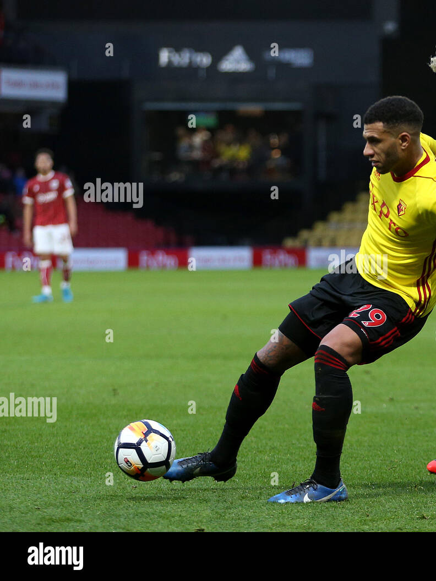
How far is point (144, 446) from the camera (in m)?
9.15
